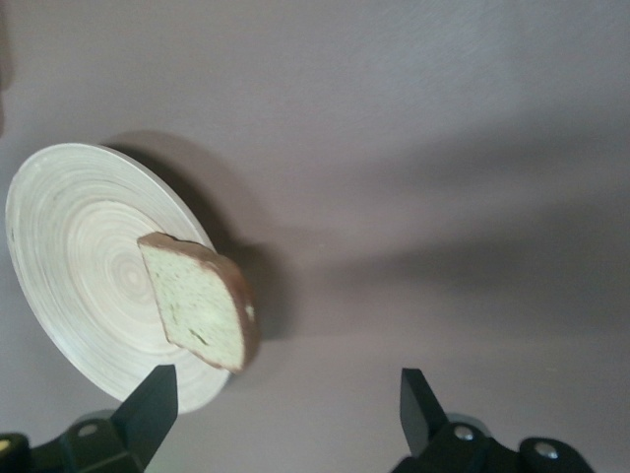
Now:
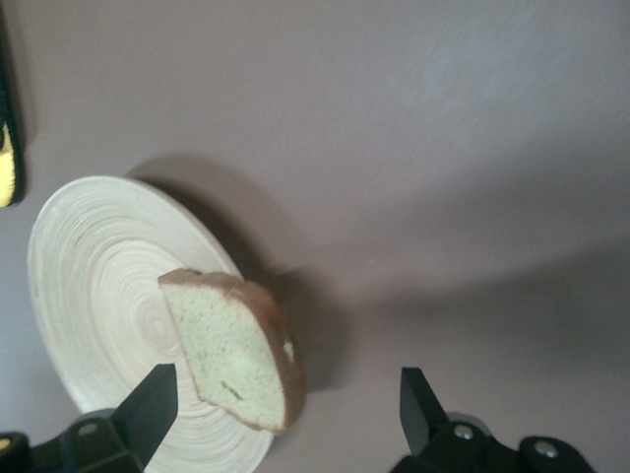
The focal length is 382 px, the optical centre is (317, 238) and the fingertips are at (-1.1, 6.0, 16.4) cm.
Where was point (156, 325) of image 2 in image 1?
[129, 276]
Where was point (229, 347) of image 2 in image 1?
[201, 304]
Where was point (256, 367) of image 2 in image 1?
[223, 322]
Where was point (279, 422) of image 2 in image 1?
[237, 364]
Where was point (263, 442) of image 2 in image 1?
[221, 378]
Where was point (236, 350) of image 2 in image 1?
[207, 307]
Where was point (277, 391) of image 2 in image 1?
[238, 342]
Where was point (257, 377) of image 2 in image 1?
[222, 330]
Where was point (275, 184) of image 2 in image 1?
[245, 169]
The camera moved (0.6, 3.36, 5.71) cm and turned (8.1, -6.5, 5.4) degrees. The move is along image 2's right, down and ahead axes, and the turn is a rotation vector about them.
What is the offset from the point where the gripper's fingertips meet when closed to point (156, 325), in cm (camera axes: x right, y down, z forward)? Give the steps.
Same point in image 1: (129, 276)
Lens distortion: small
Corrected for the turn = (129, 276) rotated by (-8.1, 6.5, -5.4) degrees = (183, 344)
Shift in x = 183 - 156 = 27 px
Pixels from centre = 183 - 317 = -134 px
Depth = (focal length * move right - pixels from centre * move ahead) / shift = (382 * 0.6 - (-134) * 5.71) / 27 = (229.2 - (-765.14)) / 27 = 994.34 / 27 = 36.8 cm
Right of the camera ≈ -15.7 cm
Down from the camera ≈ 8.5 cm
Offset = (right, down, depth) - fingertips = (-15.7, 8.5, 36.8) - (-1.1, 6.0, 16.4) = (-14.6, 2.5, 20.4) cm
Between the fingers? no
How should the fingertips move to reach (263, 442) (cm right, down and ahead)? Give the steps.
Same point in image 1: (221, 378)
Lens distortion: small
Corrected for the turn = (221, 378) rotated by (-8.1, 6.5, -5.4) degrees = (278, 446)
Shift in x = 278 - 263 = 15 px
Pixels from centre = 278 - 317 = -39 px
Depth = (focal length * move right - pixels from centre * move ahead) / shift = (382 * 0.6 - (-39) * 5.71) / 15 = (229.2 - (-222.69)) / 15 = 451.89 / 15 = 30.1 cm
Right of the camera ≈ -4.3 cm
Down from the camera ≈ 16.3 cm
Offset = (right, down, depth) - fingertips = (-4.3, 16.3, 30.1) - (-1.1, 6.0, 16.4) = (-3.2, 10.3, 13.7) cm
Between the fingers? no
